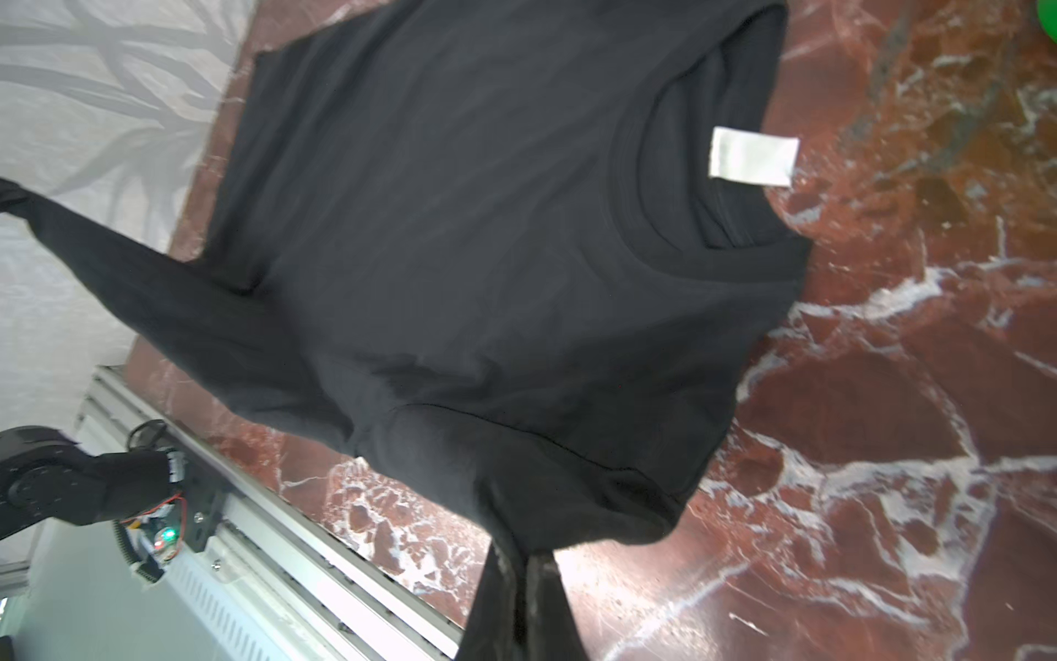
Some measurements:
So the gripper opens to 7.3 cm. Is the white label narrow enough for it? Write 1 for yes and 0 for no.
1
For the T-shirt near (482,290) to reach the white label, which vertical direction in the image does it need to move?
Up
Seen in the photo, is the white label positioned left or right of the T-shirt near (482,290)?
Right
